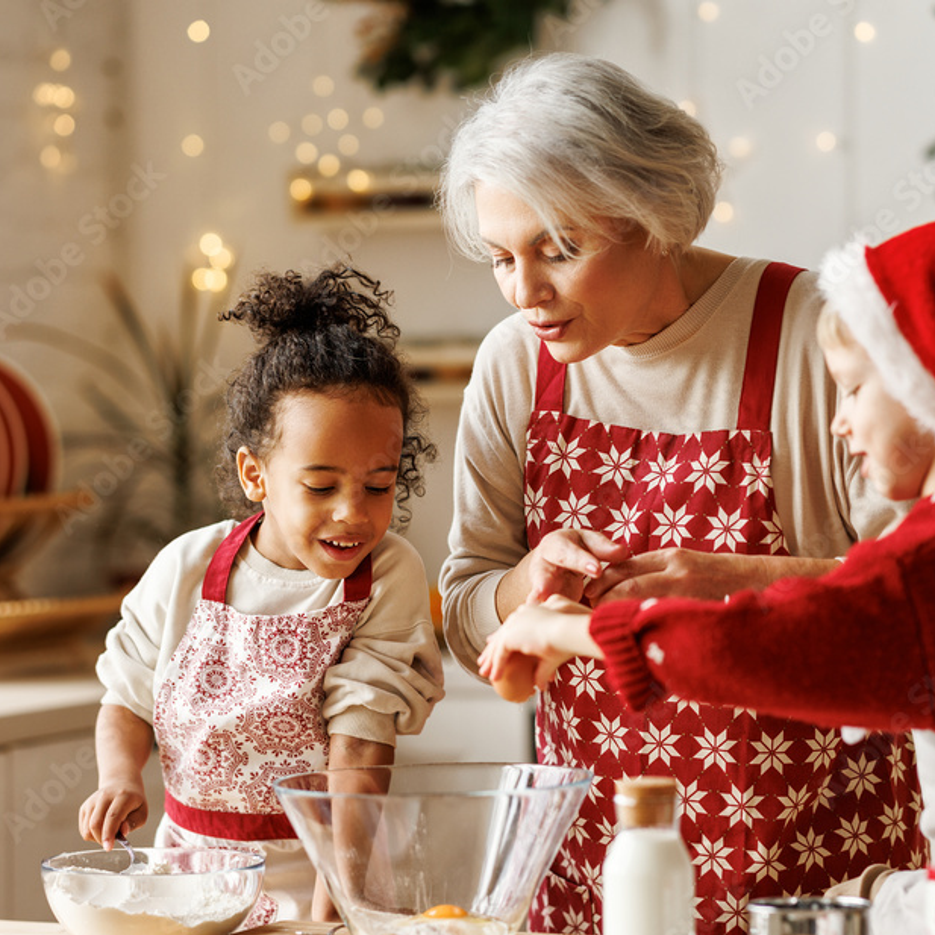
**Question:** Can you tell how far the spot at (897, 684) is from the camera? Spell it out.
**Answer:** one hundred ninety-seven centimetres

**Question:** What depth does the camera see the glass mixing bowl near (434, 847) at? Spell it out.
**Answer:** two hundred sixteen centimetres

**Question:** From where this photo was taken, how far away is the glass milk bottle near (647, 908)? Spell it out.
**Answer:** two hundred three centimetres

